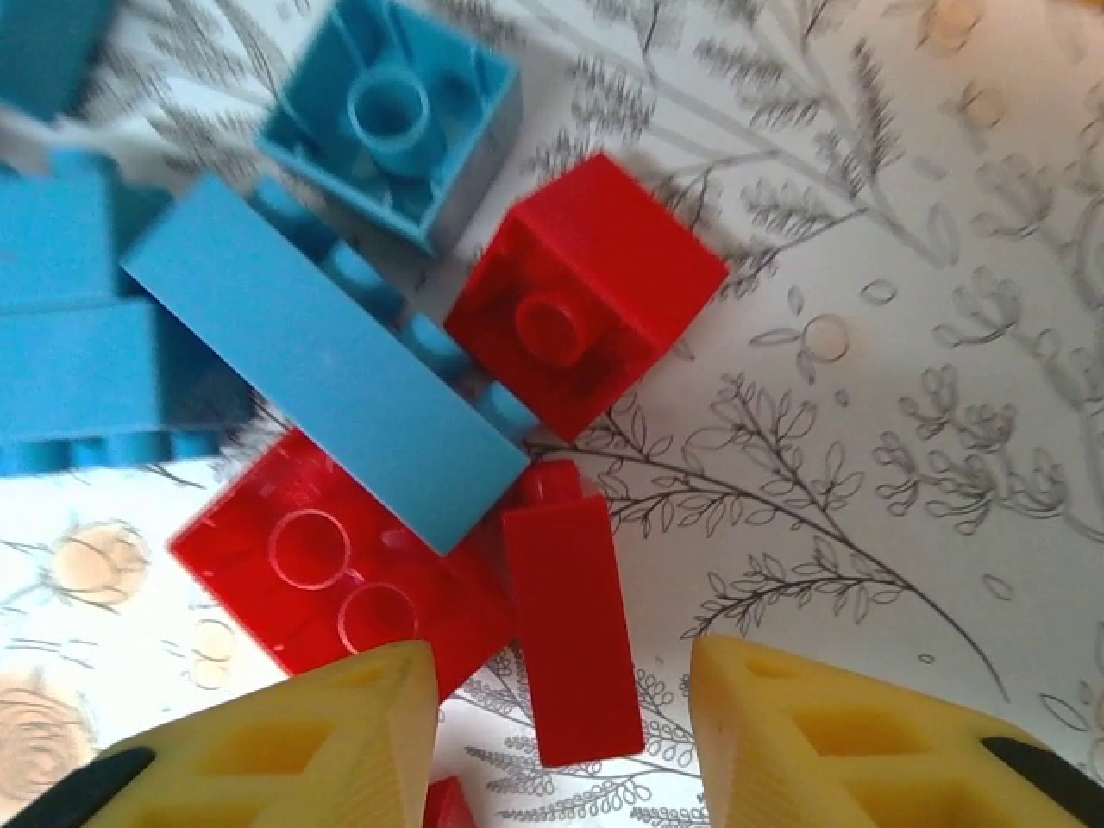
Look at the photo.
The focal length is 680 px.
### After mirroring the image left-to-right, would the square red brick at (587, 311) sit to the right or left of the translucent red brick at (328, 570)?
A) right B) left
B) left

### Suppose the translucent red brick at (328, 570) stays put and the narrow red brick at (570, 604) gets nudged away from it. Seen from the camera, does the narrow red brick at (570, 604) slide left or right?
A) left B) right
B) right

